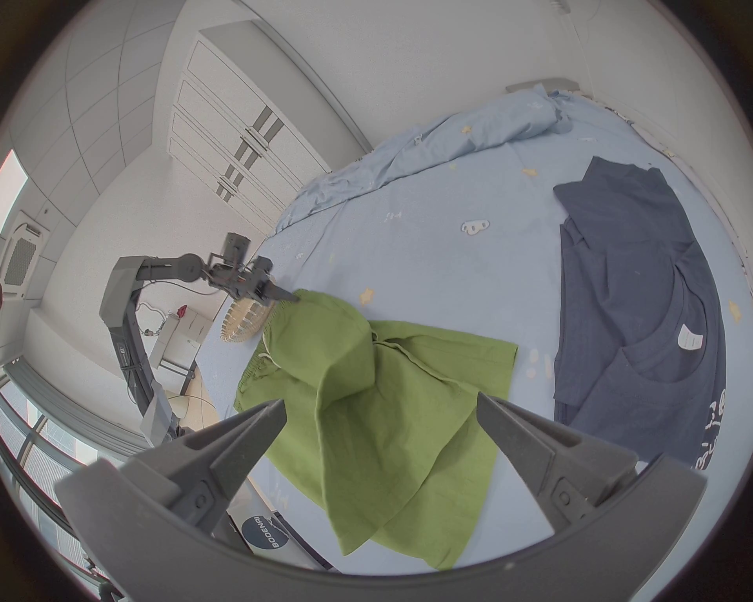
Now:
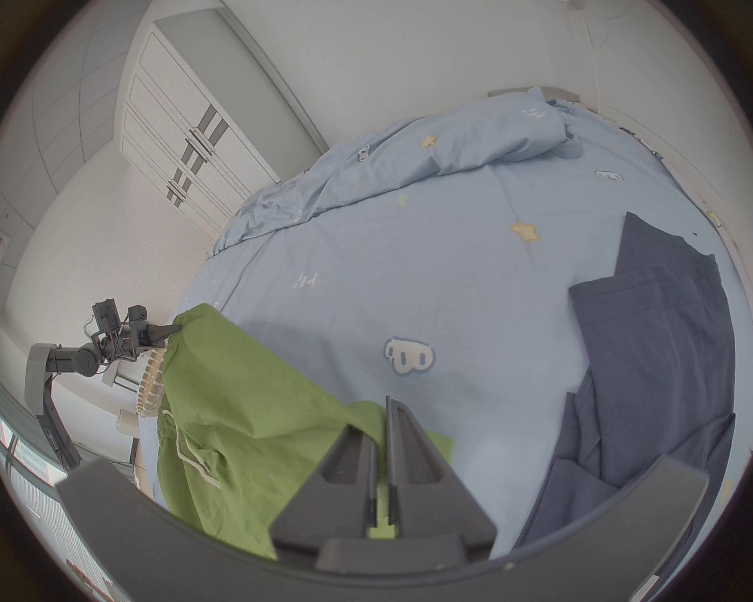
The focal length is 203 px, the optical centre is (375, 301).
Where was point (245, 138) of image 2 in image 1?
[300, 135]
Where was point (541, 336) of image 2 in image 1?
[541, 208]
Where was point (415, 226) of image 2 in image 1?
[465, 178]
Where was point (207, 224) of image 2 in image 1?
[256, 216]
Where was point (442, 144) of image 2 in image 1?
[475, 131]
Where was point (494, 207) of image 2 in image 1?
[512, 163]
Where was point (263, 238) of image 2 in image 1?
[336, 208]
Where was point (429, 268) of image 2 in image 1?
[478, 193]
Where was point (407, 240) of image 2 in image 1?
[462, 184]
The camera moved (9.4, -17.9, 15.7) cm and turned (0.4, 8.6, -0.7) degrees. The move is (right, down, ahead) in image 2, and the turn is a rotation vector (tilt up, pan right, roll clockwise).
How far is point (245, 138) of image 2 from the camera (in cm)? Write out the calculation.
In image 1: (300, 135)
Lens distortion: too large to triangulate
Estimated depth ≈ 82.6 cm
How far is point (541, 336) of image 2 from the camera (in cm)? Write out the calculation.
In image 1: (541, 208)
Lens distortion: too large to triangulate
Estimated depth ≈ 14.1 cm
